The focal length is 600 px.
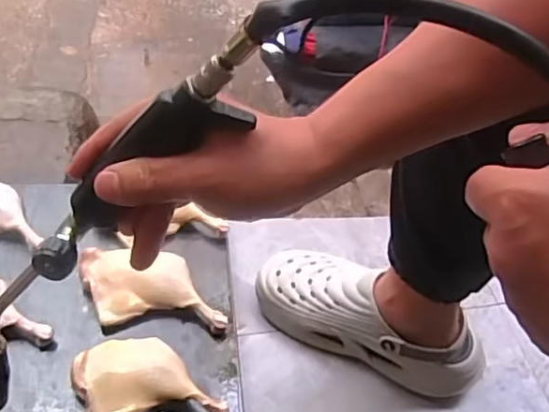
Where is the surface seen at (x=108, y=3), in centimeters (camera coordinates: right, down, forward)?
(-63.5, -77.4, 226.3)

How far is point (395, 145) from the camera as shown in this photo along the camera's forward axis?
341 millimetres

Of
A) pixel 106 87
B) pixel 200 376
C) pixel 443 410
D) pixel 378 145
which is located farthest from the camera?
pixel 106 87

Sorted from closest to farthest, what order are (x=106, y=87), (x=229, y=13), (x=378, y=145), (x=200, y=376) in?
(x=378, y=145), (x=200, y=376), (x=106, y=87), (x=229, y=13)

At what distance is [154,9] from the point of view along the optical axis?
2271 millimetres

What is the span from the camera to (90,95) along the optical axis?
1.883 metres

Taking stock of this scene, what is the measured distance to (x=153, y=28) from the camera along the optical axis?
2189mm

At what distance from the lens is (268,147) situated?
1.030 ft

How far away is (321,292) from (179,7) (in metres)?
1.856

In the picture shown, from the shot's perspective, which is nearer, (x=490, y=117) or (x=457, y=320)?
(x=490, y=117)

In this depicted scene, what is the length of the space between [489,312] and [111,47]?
1.684 metres

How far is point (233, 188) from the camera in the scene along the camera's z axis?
0.309 meters

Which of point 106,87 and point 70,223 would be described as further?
point 106,87

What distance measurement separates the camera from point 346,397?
0.712 meters

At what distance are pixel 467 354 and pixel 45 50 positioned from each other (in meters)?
1.732

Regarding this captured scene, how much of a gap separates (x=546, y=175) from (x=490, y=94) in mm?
114

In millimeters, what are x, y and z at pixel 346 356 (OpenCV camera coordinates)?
(86, 181, 738)

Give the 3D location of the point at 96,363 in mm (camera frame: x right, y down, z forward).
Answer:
(-178, 158, 608)

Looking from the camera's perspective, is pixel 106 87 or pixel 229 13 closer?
pixel 106 87

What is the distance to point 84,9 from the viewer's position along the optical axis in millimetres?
2219

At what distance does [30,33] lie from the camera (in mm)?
2037

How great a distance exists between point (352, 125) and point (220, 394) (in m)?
0.407

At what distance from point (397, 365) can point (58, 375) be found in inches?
14.82
